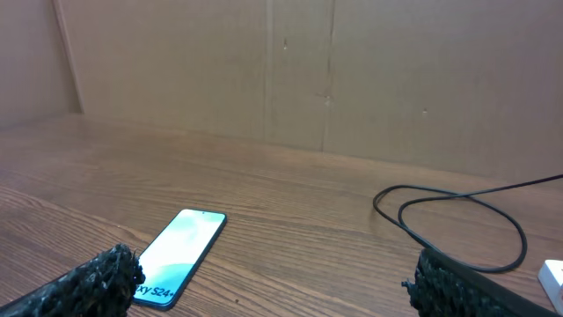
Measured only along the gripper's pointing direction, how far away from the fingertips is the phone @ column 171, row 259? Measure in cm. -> 19 centimeters
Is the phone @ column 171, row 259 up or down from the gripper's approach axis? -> down
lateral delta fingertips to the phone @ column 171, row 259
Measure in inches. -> left by 5 inches
